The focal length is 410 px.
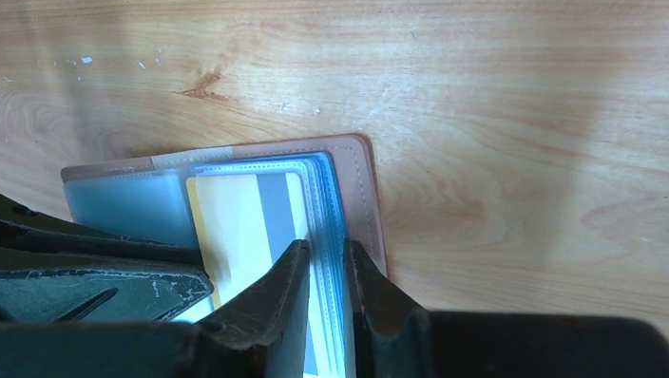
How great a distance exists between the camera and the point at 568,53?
0.340 feet

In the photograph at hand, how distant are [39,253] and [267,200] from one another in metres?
0.087

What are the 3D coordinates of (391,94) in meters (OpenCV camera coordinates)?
(0.018, -0.029, 0.128)

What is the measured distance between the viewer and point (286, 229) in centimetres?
15.3

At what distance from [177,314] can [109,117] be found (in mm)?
102

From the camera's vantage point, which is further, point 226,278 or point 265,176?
point 226,278

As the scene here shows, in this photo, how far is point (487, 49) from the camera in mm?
112

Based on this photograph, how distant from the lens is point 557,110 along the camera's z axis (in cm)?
10.9

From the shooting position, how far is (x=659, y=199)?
4.14 inches

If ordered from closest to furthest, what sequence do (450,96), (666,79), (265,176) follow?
1. (666,79)
2. (450,96)
3. (265,176)

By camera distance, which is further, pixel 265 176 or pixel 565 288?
pixel 265 176

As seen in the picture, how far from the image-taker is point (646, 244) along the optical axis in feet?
0.360

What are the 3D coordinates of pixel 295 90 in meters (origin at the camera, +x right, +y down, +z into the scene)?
(-0.014, -0.034, 0.143)

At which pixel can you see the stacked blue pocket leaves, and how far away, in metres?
(328,179), 0.144 metres

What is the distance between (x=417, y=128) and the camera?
0.419 feet

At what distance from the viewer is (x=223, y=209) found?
0.536ft

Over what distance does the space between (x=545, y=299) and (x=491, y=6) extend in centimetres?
8.8

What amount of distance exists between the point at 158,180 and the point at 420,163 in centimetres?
11.7
